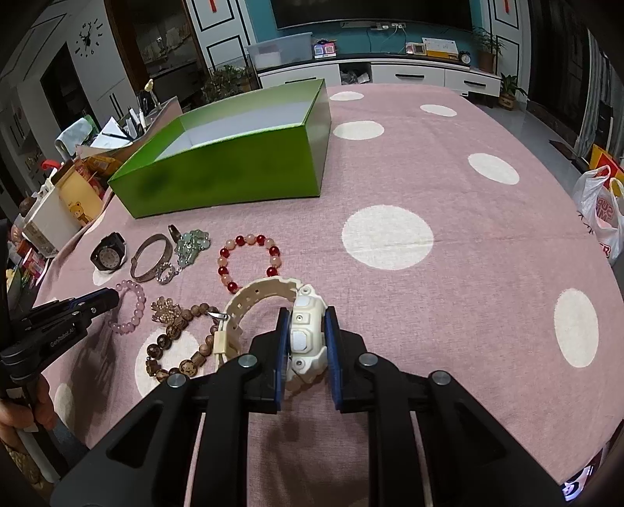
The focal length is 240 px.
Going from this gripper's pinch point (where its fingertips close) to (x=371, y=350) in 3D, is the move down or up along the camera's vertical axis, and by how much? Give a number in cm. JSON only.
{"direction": "down", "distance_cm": 2.0}

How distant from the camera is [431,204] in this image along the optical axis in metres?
0.191

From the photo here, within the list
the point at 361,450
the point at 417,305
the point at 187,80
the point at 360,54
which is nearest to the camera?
the point at 361,450

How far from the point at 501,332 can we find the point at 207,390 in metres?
0.165

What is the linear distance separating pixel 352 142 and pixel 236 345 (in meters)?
0.267

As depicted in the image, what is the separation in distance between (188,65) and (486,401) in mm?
4256

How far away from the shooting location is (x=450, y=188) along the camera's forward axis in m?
0.201

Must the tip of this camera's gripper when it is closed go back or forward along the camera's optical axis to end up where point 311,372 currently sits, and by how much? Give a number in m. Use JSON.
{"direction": "back", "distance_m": 0.033}

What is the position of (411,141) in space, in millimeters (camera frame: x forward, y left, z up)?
(265, -132, 144)

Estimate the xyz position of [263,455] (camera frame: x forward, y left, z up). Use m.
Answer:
(0.098, 0.026, -0.114)

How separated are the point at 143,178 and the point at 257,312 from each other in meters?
0.208

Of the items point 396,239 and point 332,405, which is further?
point 396,239

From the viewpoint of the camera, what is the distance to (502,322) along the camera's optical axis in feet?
0.379

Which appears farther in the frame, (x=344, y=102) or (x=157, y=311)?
(x=344, y=102)

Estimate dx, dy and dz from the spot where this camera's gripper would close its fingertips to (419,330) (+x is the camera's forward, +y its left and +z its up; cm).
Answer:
(0.0, -6.6, -1.0)

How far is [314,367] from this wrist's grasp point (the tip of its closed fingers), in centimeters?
3.5

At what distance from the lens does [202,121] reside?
352 millimetres

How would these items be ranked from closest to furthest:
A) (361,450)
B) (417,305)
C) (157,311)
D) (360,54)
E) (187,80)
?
(361,450)
(417,305)
(157,311)
(360,54)
(187,80)

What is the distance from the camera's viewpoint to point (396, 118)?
1.043 ft

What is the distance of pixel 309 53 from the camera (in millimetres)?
1300

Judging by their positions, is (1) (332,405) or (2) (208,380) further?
(1) (332,405)

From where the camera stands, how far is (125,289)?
7.77 inches

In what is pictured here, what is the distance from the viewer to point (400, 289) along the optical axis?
0.149 m

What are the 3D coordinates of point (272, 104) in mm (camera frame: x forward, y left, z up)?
(324, 57, 235)

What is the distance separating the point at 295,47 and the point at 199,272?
6.010ft

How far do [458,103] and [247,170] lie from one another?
468mm

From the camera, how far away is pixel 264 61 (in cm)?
133.2
